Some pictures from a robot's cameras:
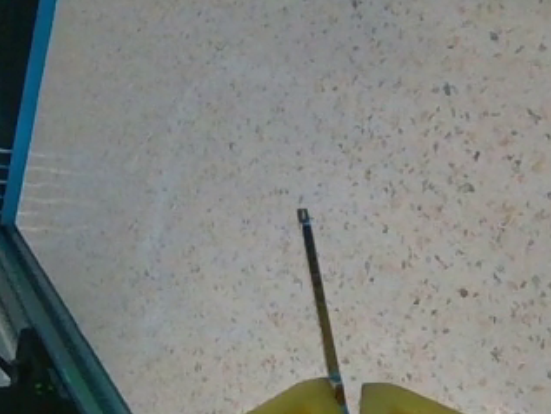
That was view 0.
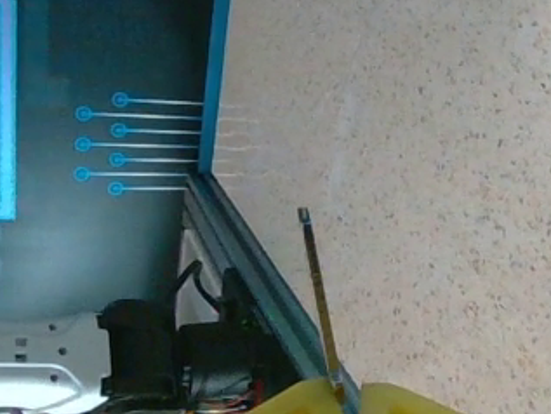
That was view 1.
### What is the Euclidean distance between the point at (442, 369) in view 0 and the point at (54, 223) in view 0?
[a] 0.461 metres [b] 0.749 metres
a

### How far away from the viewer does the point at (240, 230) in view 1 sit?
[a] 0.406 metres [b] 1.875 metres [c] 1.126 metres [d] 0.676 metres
d

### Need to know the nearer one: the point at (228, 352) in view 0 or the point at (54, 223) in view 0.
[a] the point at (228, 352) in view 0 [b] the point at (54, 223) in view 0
a

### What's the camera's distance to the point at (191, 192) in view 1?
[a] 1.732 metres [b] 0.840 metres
b

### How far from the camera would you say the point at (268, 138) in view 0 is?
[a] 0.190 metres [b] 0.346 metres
b

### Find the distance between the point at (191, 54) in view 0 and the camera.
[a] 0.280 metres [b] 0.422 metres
b

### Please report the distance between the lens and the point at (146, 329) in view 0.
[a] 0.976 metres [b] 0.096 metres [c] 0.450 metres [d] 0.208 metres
c

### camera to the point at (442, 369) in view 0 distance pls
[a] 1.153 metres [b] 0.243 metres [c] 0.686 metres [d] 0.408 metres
b

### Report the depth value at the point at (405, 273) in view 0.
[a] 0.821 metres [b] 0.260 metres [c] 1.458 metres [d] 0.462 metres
b

